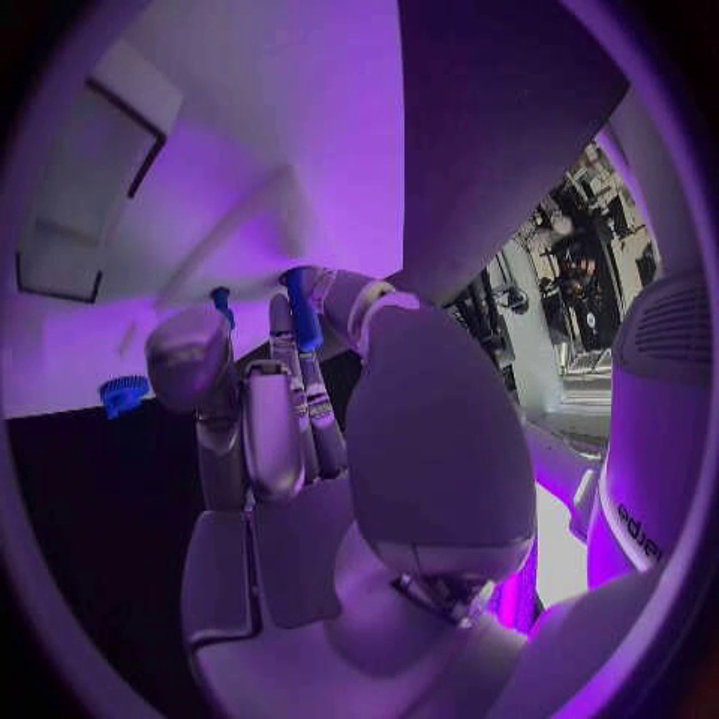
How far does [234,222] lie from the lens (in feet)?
0.240

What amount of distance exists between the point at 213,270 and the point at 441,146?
13.5 cm

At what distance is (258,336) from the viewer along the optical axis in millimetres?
216

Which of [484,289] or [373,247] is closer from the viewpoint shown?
[373,247]

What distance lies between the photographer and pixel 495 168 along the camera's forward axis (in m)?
0.102

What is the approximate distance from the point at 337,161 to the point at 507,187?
0.528 ft

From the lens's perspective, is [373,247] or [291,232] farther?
[373,247]

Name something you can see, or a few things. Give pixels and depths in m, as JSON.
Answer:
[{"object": "small blue peg", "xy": [304, 315], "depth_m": 0.119}]

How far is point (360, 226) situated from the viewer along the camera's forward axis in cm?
12.1

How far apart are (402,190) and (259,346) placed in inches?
9.03

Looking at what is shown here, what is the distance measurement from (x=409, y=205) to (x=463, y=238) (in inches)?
4.69

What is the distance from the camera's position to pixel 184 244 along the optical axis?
0.222 ft

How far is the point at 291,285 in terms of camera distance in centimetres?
12.0

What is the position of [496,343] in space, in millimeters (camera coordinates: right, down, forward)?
(418, -33, 509)

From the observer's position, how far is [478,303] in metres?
0.502

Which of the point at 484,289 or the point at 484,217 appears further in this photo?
the point at 484,289

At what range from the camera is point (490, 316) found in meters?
0.511

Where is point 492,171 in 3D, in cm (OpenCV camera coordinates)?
(10.2, -11.1, 10.5)
